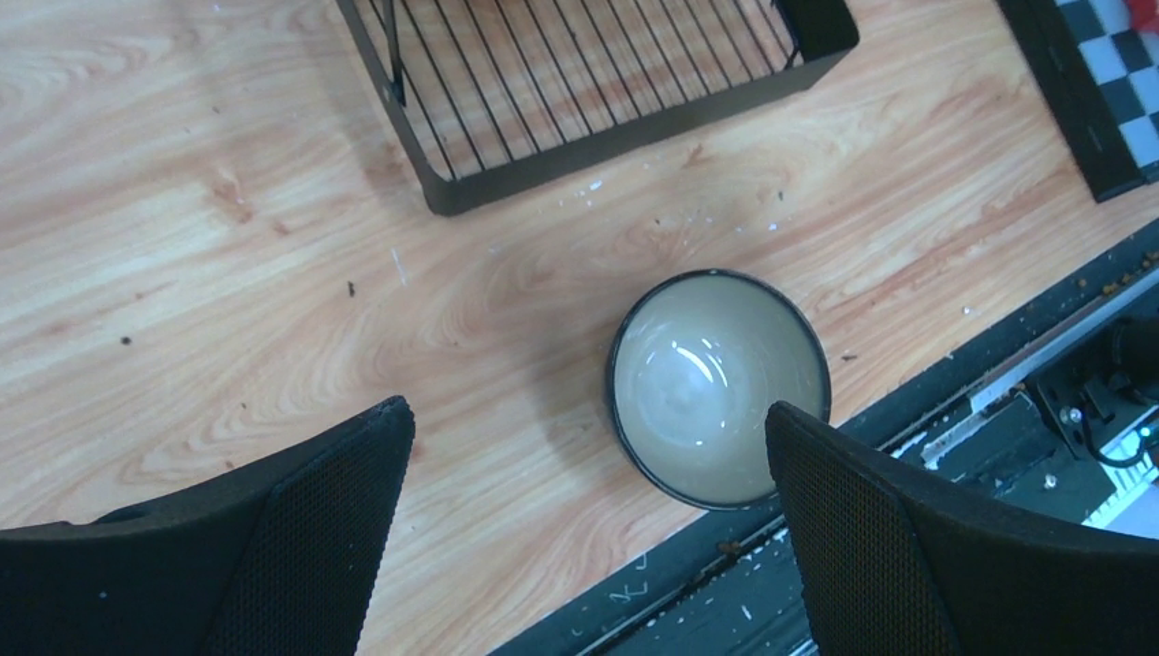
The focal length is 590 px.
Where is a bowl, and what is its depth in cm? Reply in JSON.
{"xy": [714, 356], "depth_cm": 35.7}
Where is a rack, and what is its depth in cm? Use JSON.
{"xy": [529, 88], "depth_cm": 37.8}
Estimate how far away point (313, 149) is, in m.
0.338
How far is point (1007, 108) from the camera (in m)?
0.479
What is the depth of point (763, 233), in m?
0.400
